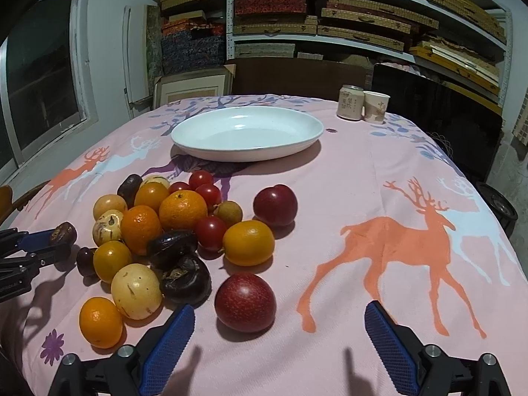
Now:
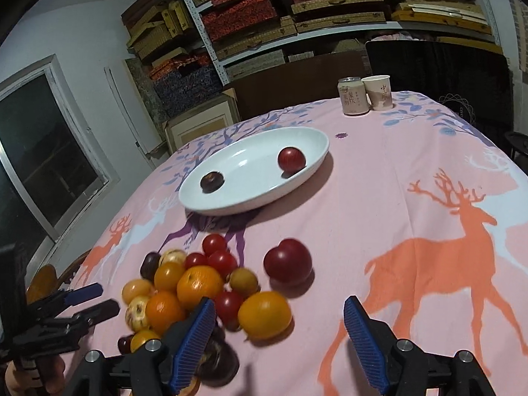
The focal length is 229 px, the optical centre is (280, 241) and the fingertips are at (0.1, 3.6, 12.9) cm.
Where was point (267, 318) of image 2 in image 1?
[255, 242]
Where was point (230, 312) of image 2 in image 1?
[214, 235]
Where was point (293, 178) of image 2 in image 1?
[285, 147]
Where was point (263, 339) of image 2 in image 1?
[243, 266]
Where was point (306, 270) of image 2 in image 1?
[291, 217]
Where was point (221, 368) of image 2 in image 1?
[196, 286]
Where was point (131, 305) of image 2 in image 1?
[103, 216]
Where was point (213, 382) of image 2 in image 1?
[184, 300]
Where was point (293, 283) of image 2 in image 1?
[278, 224]
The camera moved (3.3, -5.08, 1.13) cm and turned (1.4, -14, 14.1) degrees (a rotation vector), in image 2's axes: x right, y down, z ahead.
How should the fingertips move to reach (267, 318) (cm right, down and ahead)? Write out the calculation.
Same point in image 1: (255, 242)
Lens distortion: small
Corrected for the turn = (255, 242) rotated by (-1.4, 14, -14.1) degrees = (312, 247)
Parallax in y = 247 - 318 = -71 px
Pixels from centre = 247 - 241 = 6 px
Depth = (focal length × move down - pixels from centre × move ahead) / parallax = (229 × (-5.08) - 6 × 1.13) / (-71) = (-1163.32 - 6.78) / (-71) = -1170.1 / (-71) = 16.5 cm
Right of the camera ≈ -1.0 cm
Down from the camera ≈ 5.8 cm
Offset = (right, down, depth) - fingertips = (-1.0, 5.8, 16.5) - (0.1, 3.6, 12.9) = (-1.1, 2.2, 3.6) cm
Would closing now pinch that exact spot? no
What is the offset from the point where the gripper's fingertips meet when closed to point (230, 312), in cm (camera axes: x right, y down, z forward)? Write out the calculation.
Same point in image 1: (214, 235)
Lens distortion: small
Corrected for the turn = (214, 235) rotated by (-1.4, 14, -14.1) degrees = (272, 250)
Parallax in y = 250 - 312 = -62 px
Pixels from centre = 250 - 241 = 9 px
Depth = (focal length × move down - pixels from centre × move ahead) / parallax = (229 × (-5.08) - 9 × 1.13) / (-62) = (-1163.32 - 10.17) / (-62) = -1173.49 / (-62) = 18.9 cm
Right of the camera ≈ -4.4 cm
Down from the camera ≈ 6.2 cm
Offset = (right, down, depth) - fingertips = (-4.4, 6.2, 18.9) - (0.1, 3.6, 12.9) = (-4.5, 2.6, 6.0) cm
Would closing now pinch that exact spot? no
